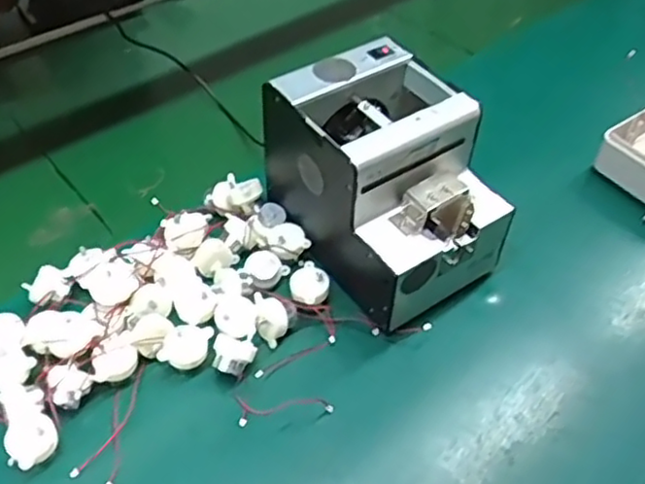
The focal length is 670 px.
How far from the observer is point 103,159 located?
721mm

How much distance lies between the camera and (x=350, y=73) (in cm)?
53.4

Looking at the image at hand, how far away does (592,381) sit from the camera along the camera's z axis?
1.722 ft

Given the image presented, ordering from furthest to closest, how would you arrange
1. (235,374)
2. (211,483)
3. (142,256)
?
(142,256), (235,374), (211,483)

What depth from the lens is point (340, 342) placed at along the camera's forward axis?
0.537m

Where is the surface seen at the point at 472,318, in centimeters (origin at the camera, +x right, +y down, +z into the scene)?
(12.6, 6.4, 56.1)

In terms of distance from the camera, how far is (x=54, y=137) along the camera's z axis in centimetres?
76.7

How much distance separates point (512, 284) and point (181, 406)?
1.006 feet

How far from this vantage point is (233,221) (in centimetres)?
58.3

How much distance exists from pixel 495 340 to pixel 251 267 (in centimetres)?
21.1

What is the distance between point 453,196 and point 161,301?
245 millimetres

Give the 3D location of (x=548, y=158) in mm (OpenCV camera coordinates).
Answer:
(404, -149, 1195)

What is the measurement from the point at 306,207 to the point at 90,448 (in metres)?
0.252

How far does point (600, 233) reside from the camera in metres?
0.649

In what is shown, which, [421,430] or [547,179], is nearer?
[421,430]

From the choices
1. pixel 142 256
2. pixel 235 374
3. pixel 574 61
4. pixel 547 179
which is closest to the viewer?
pixel 235 374

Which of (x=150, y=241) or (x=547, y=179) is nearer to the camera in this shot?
(x=150, y=241)

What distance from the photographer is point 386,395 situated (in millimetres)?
510

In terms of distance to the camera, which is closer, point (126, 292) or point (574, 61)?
point (126, 292)

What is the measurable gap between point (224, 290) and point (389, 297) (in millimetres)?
134

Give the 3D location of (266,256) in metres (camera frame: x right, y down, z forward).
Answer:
(-0.047, 0.012, 0.561)

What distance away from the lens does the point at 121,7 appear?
926 mm

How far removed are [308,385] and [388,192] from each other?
162 mm
